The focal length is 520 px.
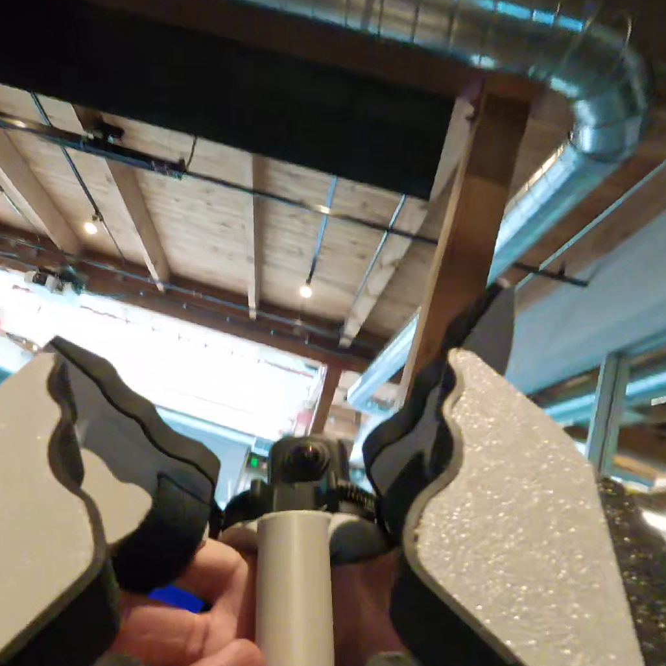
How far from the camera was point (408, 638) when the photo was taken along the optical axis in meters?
0.074

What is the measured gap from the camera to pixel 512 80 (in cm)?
239.3

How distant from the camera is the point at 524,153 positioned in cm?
325.8

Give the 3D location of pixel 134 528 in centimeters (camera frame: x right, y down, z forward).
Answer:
(-6.7, 6.6, 16.1)

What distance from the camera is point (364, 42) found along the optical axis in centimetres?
243.5

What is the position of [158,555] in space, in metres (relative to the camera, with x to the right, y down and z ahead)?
(-0.062, 0.079, 0.170)

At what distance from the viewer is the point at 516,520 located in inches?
3.22

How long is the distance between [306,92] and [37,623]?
2.679 m

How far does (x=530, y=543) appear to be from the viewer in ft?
0.256

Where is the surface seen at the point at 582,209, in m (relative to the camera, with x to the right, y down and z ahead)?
(1.538, -0.739, 3.712)

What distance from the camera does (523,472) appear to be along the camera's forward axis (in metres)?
0.092

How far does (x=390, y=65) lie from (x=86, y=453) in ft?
8.676

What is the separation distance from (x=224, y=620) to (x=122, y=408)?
8.4 cm

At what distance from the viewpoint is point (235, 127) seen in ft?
7.941

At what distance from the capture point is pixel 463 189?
7.280ft
